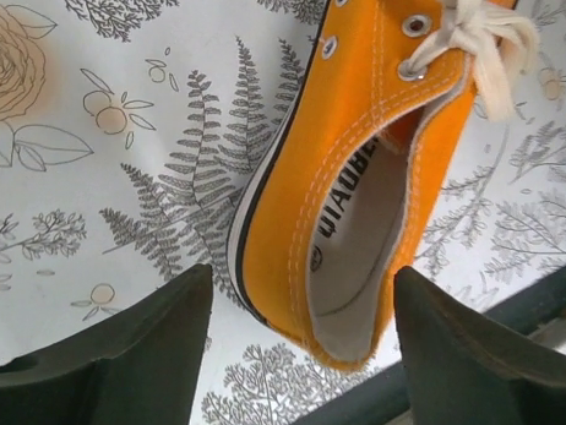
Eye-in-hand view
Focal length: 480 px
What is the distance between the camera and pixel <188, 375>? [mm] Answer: 119 mm.
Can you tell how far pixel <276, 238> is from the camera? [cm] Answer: 14.8 cm.
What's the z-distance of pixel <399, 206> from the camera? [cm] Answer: 16.0 cm.
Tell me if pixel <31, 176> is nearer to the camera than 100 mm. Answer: No.
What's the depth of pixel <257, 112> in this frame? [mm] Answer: 197 mm.
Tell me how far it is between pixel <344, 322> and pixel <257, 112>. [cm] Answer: 9.3 cm.
